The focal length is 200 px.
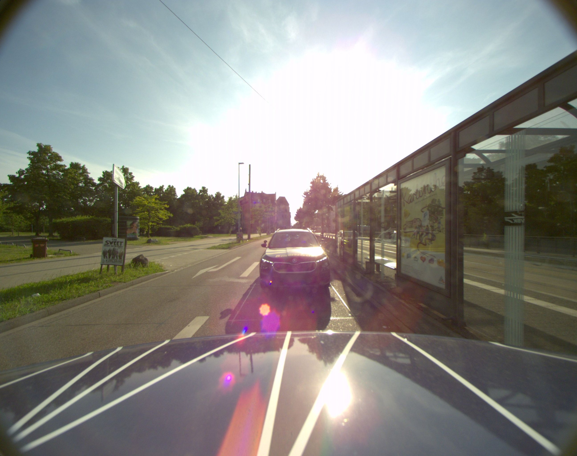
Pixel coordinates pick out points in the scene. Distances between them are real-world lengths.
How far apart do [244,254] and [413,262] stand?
455 inches

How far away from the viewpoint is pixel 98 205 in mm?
36487

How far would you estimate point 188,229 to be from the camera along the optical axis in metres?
34.1

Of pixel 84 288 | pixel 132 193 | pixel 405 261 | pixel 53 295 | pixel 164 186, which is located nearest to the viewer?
pixel 405 261

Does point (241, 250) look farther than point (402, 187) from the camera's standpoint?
Yes

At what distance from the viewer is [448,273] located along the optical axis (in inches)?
106

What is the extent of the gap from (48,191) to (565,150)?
45.8m

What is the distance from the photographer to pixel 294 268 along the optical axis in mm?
4480

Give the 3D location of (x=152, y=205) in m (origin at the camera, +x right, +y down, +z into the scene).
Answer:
(-18.93, -3.38, 28.06)

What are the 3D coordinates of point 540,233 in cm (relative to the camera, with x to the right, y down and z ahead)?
(2462, 30, 1985)

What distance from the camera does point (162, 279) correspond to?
712 cm

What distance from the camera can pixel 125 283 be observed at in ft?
20.1

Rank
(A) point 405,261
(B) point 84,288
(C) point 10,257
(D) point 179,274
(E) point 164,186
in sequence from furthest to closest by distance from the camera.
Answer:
(E) point 164,186, (C) point 10,257, (D) point 179,274, (B) point 84,288, (A) point 405,261

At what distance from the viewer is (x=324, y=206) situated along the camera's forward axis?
1658 cm

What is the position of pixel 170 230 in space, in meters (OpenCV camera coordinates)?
(-21.02, 0.10, 35.85)

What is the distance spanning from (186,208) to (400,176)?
5738 cm

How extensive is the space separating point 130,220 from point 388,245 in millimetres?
27418

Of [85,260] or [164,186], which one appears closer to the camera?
[85,260]

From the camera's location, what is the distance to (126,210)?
1552 inches

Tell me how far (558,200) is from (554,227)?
317cm

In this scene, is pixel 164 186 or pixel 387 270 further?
pixel 164 186

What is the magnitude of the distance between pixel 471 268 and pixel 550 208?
66.1 feet

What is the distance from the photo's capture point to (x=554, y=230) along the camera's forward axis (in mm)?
19387
